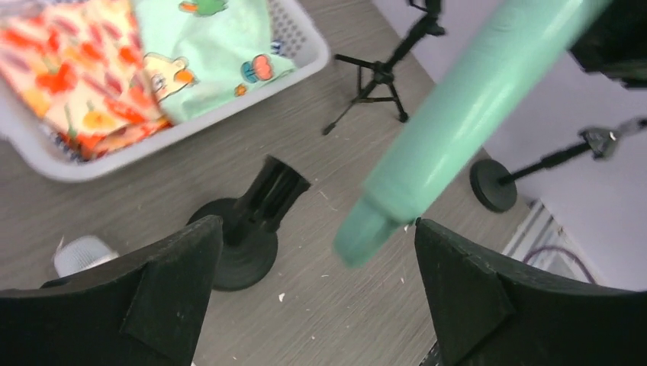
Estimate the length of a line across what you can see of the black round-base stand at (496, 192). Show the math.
True size ≈ 10.5 cm
Edge pixels: (481, 160), (505, 211)
Apparent size = sqrt((505 - 481)^2 + (211 - 160)^2) = 56 px
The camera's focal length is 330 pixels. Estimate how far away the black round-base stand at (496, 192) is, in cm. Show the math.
Distance from the camera = focal length * true size / apparent size = 330 * 10.5 / 56 = 61.9 cm
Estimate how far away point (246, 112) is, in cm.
47.6
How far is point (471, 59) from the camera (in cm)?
13.4
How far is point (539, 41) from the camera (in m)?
0.128
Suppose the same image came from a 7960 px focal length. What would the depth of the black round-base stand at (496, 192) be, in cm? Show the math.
Distance from the camera = focal length * true size / apparent size = 7960 * 10.5 / 56 = 1492.5 cm
